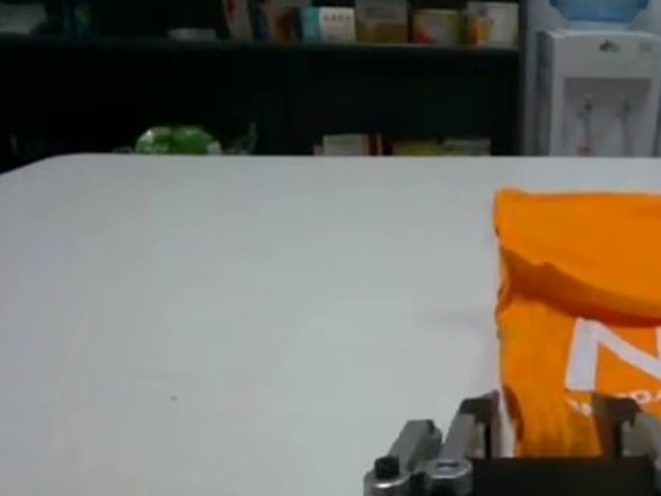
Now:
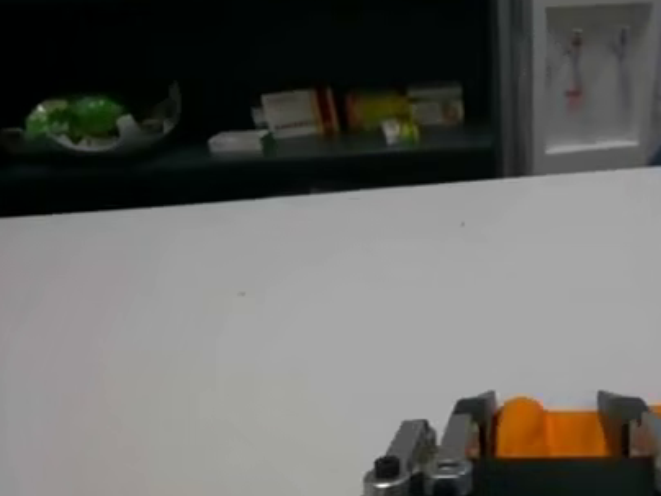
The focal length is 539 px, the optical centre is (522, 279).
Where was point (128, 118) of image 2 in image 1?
[216, 145]
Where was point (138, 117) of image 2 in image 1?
[223, 145]
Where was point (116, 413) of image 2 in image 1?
[283, 225]
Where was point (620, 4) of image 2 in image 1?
[625, 78]
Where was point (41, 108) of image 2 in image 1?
[150, 133]
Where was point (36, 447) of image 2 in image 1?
[245, 233]
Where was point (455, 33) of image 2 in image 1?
[489, 98]
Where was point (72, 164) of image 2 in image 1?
hidden
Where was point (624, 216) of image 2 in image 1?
[587, 176]
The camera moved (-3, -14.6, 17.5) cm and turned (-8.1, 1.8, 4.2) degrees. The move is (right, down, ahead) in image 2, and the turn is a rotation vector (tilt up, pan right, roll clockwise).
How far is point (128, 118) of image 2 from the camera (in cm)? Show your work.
In image 1: (216, 145)
Lens distortion: small
Without the rotation = (216, 145) rotated by (8.1, -1.8, -4.2) degrees = (166, 83)
Parallax in x = 166 − 128 = 38 px
Pixels from centre = 166 − 522 = -356 px
Depth = (focal length × move right − pixels from centre × move ahead) / parallax = (539 × (-3) − (-356) × 17.5) / 38 = (-1617 − (-6230)) / 38 = 4613 / 38 = 121.4 cm
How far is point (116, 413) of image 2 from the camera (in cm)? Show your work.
In image 1: (283, 225)
Lens distortion: small
Without the rotation = (283, 225) rotated by (8.1, -1.8, -4.2) degrees = (250, 164)
Parallax in y = 164 − 413 = -249 px
Pixels from centre = 164 − 279 = -115 px
Depth = (focal length × move down − pixels from centre × move ahead) / parallax = (539 × (-14.6) − (-115) × 17.5) / (-249) = (-7869.4 − (-2012.5)) / (-249) = -5856.9 / (-249) = 23.5 cm
